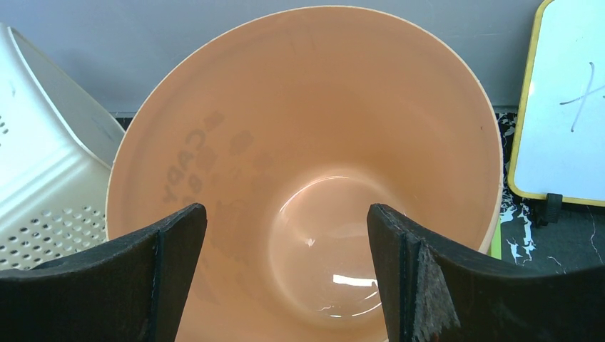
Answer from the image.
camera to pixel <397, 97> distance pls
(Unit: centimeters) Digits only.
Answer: 25.4
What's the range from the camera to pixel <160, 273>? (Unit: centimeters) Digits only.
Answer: 9.9
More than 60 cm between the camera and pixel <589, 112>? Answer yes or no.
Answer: no
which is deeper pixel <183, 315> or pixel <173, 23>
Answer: pixel <173, 23>
